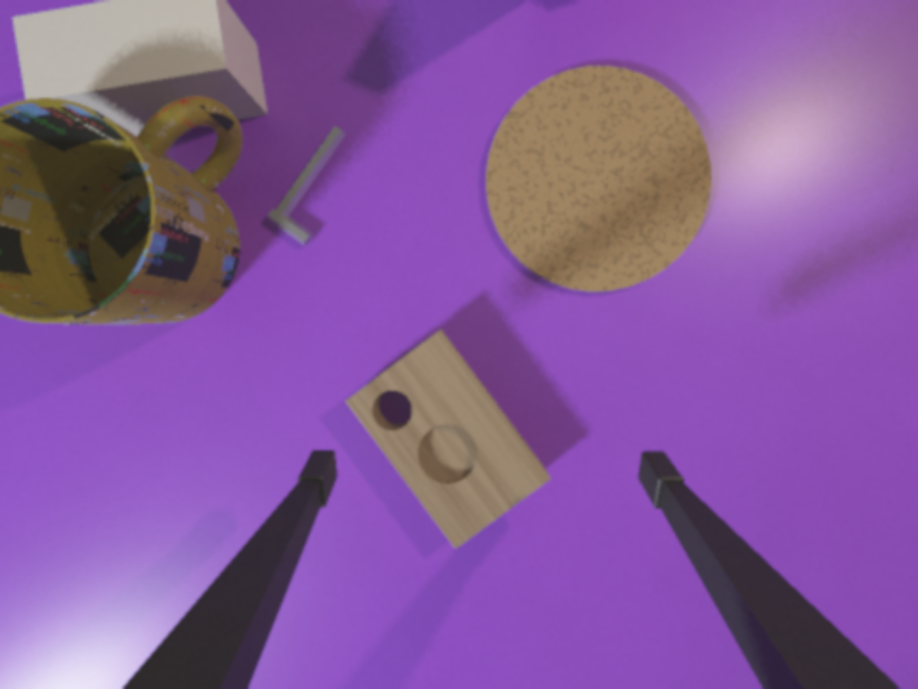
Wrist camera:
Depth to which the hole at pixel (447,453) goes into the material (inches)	0.2 inches
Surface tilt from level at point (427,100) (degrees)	0°
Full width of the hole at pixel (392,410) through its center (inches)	0.7 inches
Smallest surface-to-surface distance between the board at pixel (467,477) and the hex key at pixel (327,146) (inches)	2.7 inches
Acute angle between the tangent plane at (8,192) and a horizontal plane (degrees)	89°
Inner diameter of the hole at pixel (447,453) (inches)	1.0 inches
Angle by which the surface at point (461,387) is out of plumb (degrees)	90°
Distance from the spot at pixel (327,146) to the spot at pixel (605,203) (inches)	5.1 inches
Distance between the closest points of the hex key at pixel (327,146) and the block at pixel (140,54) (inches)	1.2 inches
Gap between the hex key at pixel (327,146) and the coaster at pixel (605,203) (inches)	2.6 inches
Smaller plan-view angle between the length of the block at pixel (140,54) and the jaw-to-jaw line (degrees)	9°
